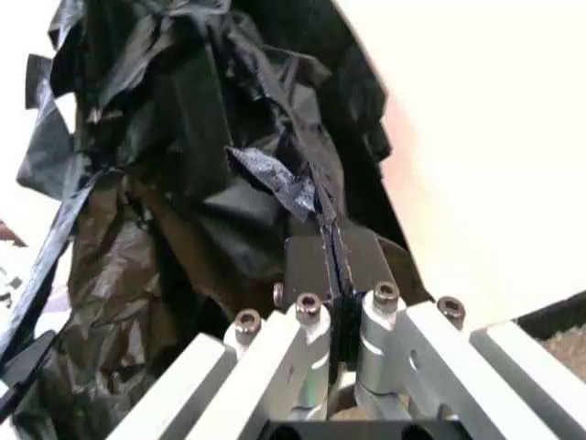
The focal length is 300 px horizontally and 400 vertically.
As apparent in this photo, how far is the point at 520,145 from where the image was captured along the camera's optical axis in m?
0.40

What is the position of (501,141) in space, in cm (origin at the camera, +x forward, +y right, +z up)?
(40.4, 28.9, 8.3)

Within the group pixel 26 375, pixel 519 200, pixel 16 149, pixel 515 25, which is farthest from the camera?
pixel 16 149

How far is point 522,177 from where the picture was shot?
0.42 meters

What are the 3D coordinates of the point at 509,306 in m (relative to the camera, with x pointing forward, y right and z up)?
(0.518, 0.386, -0.111)

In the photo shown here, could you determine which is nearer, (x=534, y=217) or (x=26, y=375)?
(x=26, y=375)

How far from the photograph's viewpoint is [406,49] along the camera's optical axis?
1.237 feet

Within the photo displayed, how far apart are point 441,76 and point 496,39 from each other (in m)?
0.06

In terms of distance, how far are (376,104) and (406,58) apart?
0.241ft

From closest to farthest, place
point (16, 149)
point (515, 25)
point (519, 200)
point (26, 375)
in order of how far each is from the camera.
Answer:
point (26, 375) < point (515, 25) < point (519, 200) < point (16, 149)

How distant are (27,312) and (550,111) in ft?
1.86

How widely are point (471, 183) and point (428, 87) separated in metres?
0.13

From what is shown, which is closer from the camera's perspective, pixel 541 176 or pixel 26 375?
pixel 26 375

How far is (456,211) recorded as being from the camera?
459 millimetres

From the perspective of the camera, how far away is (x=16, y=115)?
0.52 metres

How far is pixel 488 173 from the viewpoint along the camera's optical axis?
16.76 inches

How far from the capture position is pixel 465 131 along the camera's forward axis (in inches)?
16.00

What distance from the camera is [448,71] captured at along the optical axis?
0.38 meters

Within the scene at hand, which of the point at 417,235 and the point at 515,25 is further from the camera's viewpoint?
the point at 417,235

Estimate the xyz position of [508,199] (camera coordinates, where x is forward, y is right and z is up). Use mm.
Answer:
(437, 324, 26)

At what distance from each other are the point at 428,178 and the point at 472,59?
5.10 inches

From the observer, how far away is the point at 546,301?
19.72 inches

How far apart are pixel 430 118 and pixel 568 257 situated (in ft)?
0.94
